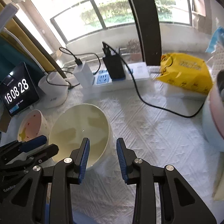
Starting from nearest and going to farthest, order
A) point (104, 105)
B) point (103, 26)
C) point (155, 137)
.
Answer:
point (155, 137), point (104, 105), point (103, 26)

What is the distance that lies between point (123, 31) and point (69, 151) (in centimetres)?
171.8

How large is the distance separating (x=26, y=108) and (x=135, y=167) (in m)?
0.476

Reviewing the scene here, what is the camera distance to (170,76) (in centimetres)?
17.5

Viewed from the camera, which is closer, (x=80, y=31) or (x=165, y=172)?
(x=165, y=172)

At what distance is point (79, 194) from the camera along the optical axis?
0.521 feet

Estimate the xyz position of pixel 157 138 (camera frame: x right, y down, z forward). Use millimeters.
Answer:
(87, 48, 181)

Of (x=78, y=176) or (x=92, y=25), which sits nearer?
(x=78, y=176)

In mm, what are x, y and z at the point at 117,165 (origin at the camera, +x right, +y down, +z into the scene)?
(12, 98, 177)

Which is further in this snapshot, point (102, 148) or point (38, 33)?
point (38, 33)

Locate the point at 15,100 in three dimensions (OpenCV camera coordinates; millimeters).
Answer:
(-419, -51, 320)

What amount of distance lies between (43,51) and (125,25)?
1.531 metres

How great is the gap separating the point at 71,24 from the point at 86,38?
1.349 ft

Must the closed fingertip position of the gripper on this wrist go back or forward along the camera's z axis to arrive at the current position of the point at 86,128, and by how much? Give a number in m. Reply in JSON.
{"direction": "forward", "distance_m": 0.081}

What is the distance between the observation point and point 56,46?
4.825ft

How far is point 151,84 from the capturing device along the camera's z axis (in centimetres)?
24.4

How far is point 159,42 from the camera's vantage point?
0.270 m

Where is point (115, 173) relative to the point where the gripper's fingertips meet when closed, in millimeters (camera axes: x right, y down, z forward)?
(18, 74, 41)

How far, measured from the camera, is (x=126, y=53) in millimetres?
1388

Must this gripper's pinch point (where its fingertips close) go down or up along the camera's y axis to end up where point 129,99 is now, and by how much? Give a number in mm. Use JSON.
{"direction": "up", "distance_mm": 67}

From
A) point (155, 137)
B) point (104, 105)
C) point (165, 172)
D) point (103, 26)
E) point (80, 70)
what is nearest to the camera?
point (165, 172)

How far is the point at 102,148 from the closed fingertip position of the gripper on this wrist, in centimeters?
7.0

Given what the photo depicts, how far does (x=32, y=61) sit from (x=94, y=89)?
257 mm

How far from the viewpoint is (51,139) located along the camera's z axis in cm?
17.0

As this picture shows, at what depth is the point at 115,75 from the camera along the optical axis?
241mm

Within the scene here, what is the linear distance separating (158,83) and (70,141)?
0.798 feet

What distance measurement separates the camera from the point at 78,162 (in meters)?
0.076
